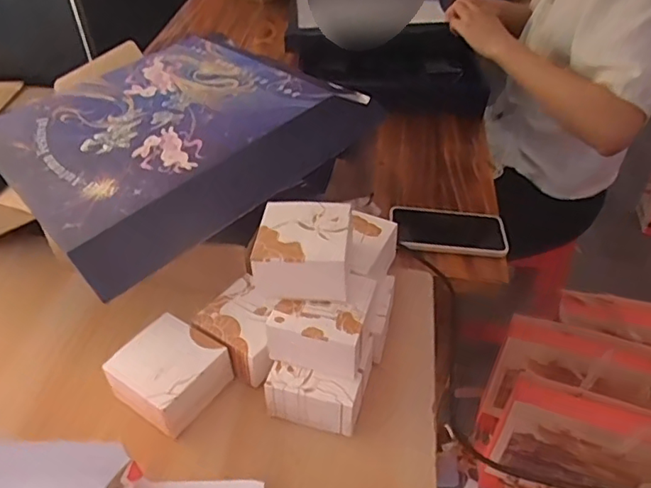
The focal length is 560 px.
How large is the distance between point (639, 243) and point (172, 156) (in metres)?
1.548

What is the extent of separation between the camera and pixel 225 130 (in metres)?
0.669

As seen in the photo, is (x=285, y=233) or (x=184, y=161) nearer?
(x=285, y=233)

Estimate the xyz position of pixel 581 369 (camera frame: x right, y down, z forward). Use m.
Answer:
(0.489, 0.240, 1.067)

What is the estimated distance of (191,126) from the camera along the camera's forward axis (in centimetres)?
69.3

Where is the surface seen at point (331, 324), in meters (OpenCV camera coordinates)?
(0.006, 0.073, 0.504)

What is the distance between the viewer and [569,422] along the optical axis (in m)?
0.988

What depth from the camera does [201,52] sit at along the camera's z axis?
0.859m

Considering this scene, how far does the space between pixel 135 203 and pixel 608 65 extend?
638 mm

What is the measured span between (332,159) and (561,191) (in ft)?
1.895

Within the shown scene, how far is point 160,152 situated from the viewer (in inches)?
25.89

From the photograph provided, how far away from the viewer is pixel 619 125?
750mm

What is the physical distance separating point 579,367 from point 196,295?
777mm

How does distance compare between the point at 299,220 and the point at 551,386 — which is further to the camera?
the point at 551,386

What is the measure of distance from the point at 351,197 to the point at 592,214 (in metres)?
0.544

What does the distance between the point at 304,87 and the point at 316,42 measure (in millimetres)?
379

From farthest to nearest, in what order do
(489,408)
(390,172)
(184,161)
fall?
(489,408), (390,172), (184,161)

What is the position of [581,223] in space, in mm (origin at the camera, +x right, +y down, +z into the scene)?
(503, -41, 1095)

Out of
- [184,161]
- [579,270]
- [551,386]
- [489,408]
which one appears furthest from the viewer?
[579,270]

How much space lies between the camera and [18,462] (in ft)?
1.479

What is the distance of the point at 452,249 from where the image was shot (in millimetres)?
727

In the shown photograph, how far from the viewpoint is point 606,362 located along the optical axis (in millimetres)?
1043

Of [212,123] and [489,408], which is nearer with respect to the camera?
[212,123]
